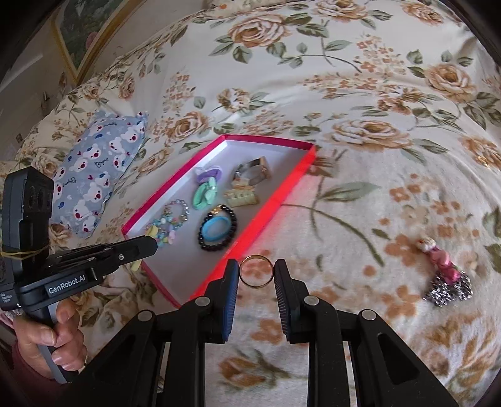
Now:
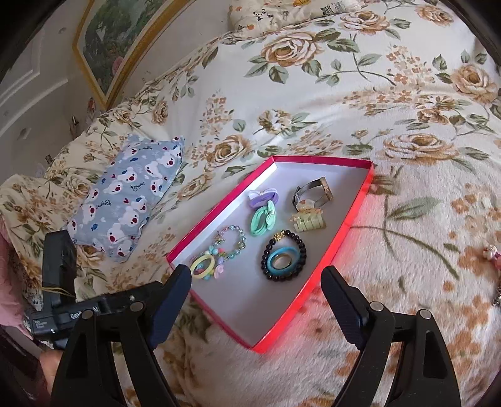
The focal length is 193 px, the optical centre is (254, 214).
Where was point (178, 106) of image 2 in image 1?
[144, 82]
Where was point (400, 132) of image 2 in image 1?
[353, 117]
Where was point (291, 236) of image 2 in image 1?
[225, 210]
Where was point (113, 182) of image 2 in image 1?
[78, 159]
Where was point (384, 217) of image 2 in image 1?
[316, 197]
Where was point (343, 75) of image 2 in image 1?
[307, 59]
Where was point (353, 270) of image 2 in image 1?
[274, 245]
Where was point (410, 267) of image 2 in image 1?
[330, 247]
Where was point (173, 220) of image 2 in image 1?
[132, 195]
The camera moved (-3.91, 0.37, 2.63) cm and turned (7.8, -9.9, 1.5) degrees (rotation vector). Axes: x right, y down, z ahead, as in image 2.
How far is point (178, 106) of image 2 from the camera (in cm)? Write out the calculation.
In image 1: (144, 82)
Lens distortion: too large to triangulate
Depth ≈ 65.3 cm
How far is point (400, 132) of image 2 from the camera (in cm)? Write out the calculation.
In image 1: (353, 117)
Lens distortion: too large to triangulate
Depth ≈ 27.2 cm
